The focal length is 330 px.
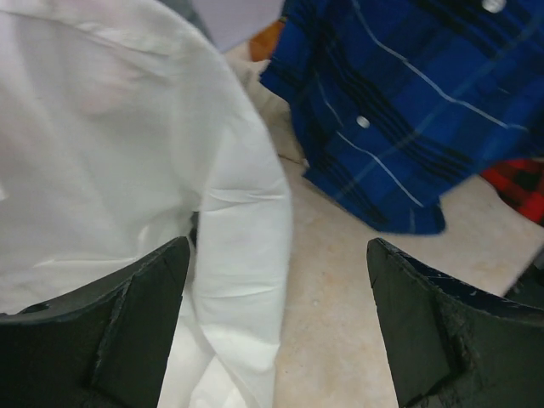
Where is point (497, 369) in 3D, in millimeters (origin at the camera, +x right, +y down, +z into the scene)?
(41, 31, 61)

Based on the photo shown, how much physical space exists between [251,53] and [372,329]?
599 mm

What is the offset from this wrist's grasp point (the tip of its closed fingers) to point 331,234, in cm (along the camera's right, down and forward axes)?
(8.4, 2.7, 36.6)

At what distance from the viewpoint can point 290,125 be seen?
57.7cm

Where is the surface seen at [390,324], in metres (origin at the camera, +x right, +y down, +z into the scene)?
(0.041, 0.043, 0.117)

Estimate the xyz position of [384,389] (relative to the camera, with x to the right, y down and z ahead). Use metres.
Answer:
(0.134, 0.229, 0.406)

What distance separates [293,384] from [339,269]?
166 millimetres

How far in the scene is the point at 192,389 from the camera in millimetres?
416

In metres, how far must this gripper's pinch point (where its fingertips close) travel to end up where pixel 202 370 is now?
0.356

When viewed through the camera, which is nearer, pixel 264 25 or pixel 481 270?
pixel 481 270

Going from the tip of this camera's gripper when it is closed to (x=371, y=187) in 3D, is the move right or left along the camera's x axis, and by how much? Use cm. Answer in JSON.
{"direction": "right", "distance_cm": 12.7}

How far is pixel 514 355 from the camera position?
0.056 metres

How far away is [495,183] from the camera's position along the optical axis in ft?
1.734

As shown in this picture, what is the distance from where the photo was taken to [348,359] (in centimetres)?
42.6

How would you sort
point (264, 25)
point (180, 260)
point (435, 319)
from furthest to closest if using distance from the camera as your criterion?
point (264, 25), point (180, 260), point (435, 319)

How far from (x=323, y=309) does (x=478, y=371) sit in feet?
1.342

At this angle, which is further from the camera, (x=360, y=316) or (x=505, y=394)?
(x=360, y=316)

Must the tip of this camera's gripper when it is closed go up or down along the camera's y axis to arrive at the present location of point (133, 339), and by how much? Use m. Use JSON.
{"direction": "down", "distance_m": 0.019}

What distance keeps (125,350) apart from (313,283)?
40.7 cm

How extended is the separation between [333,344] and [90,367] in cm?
40.9

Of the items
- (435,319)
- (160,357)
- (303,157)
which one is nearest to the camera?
(435,319)

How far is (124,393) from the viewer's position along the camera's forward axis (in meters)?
0.088

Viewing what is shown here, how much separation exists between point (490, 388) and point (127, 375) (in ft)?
0.288

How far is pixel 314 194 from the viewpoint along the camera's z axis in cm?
55.3

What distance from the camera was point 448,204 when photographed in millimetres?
527

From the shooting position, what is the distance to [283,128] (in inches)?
22.48
